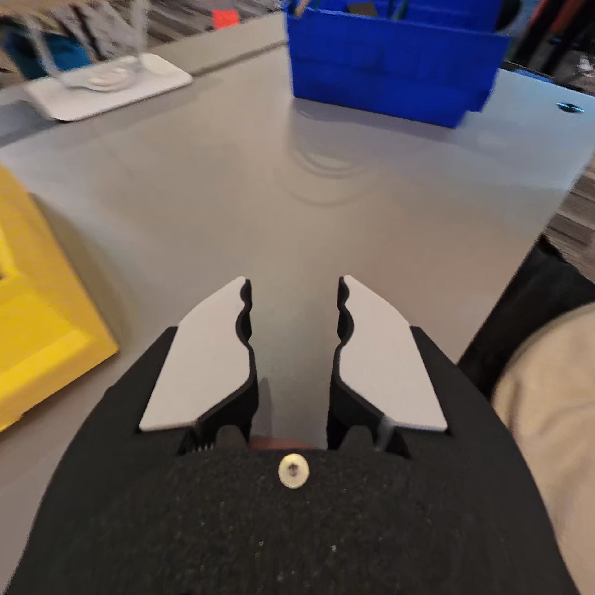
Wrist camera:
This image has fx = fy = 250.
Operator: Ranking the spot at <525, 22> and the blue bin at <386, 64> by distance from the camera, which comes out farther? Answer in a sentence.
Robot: The spot at <525, 22> sits farther back.
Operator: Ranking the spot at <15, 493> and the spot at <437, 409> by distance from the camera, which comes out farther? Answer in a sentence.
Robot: The spot at <15, 493> sits farther back.
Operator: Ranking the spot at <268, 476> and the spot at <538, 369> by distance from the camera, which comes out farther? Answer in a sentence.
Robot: The spot at <538, 369> sits farther back.
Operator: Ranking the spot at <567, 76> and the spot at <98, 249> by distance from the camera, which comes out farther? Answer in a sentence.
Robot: The spot at <567, 76> sits farther back.
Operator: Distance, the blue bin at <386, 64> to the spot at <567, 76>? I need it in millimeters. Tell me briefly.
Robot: Around 3123 millimetres, point to point.
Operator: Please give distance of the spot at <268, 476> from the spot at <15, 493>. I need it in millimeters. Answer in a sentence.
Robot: They're about 218 millimetres apart.
